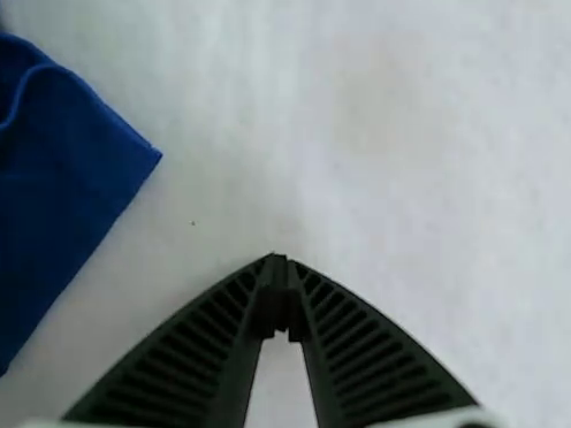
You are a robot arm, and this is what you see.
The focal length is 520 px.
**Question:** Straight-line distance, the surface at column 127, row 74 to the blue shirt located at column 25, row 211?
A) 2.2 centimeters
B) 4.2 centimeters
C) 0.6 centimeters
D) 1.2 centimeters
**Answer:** B) 4.2 centimeters

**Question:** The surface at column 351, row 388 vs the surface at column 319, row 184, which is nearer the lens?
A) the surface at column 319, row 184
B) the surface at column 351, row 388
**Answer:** B) the surface at column 351, row 388

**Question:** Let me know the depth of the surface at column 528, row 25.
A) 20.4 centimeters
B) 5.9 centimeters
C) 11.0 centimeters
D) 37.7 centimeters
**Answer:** C) 11.0 centimeters

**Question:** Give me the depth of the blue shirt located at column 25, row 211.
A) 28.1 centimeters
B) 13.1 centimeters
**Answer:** B) 13.1 centimeters

